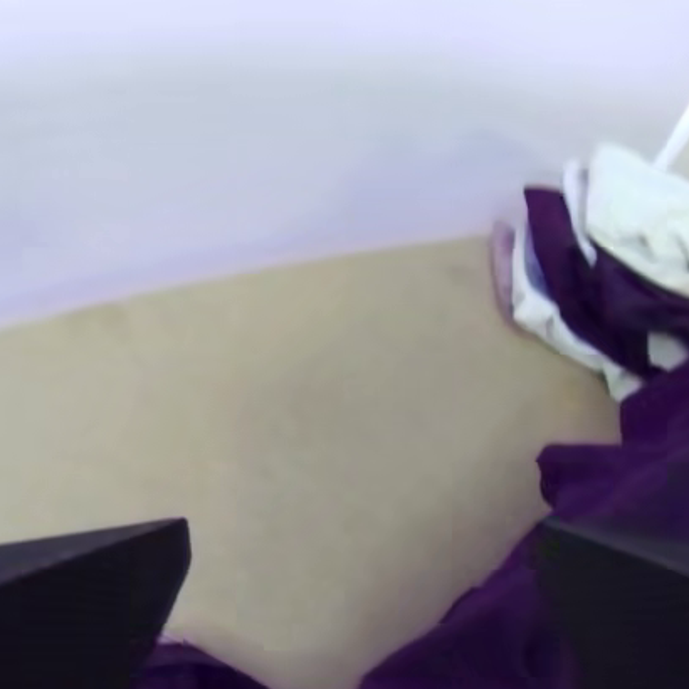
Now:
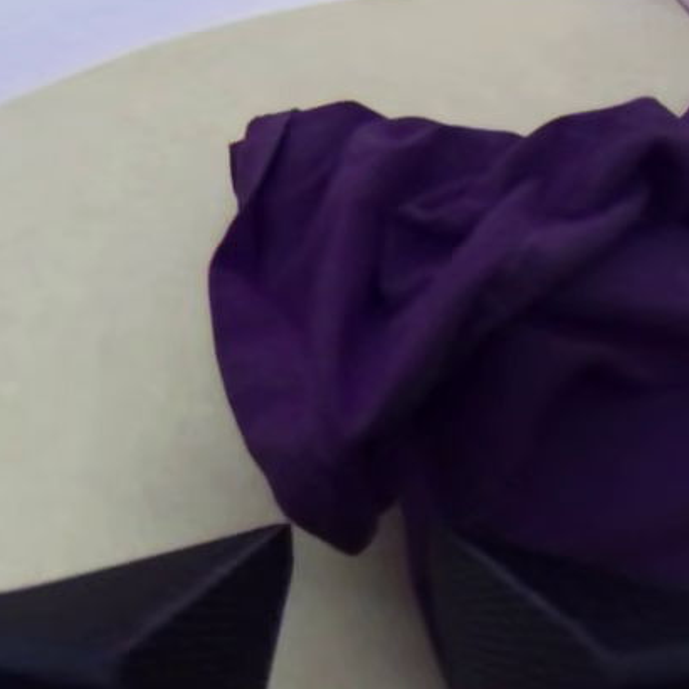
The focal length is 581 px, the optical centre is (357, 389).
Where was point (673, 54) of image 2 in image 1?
[424, 389]
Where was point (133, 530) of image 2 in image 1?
out of view
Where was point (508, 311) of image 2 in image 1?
out of view
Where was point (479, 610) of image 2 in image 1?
on the gripper
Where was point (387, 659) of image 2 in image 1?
out of view
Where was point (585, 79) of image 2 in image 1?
[268, 473]
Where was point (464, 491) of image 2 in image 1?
out of view
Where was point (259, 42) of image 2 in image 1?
out of view
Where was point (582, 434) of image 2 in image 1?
out of view
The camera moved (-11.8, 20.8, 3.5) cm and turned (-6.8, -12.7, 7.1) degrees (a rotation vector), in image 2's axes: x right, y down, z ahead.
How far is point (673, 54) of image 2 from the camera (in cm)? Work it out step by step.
Same point in image 1: (424, 389)
Lens distortion: too large to triangulate
Depth by eye: about 35.7 cm
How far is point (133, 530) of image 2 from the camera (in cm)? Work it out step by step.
Same point in image 1: out of view, so can't triangulate
Depth by eye: about 16.7 cm
